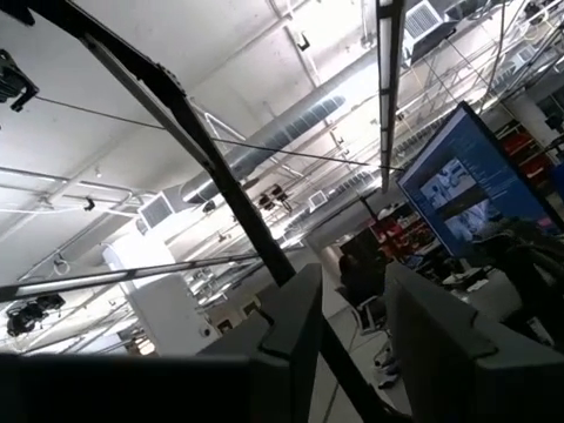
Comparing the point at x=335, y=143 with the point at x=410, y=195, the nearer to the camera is the point at x=410, y=195.
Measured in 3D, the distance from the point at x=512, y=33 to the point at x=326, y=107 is 3.37 metres.
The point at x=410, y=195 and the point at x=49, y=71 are 2.61 metres apart.
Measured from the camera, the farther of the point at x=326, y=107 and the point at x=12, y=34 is the point at x=326, y=107.
